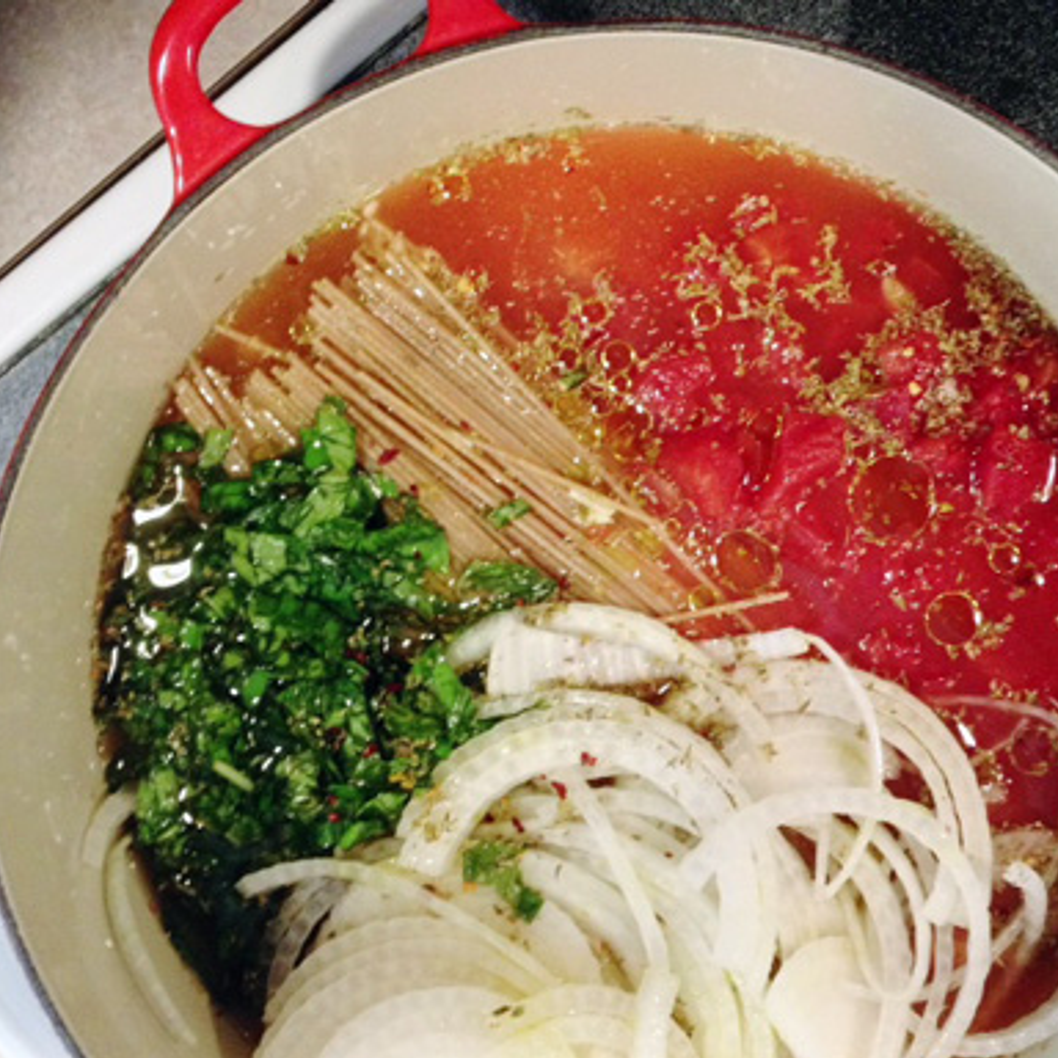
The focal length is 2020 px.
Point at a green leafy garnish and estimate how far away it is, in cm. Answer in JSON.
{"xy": [276, 670], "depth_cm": 38.3}
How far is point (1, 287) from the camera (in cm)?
39.7
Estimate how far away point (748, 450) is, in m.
0.392
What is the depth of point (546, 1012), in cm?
36.6
